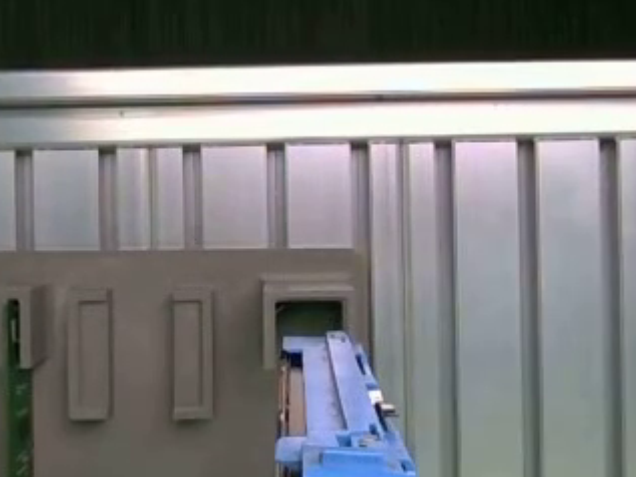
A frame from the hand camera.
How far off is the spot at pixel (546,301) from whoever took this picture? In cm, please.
38.6 centimetres
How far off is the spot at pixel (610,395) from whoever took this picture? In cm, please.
39.1 centimetres
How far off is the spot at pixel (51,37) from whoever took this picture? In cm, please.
116.7 centimetres
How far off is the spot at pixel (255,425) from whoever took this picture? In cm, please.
37.1 centimetres
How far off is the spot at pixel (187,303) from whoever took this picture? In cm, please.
36.0 centimetres
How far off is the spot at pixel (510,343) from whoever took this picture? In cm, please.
38.6 centimetres
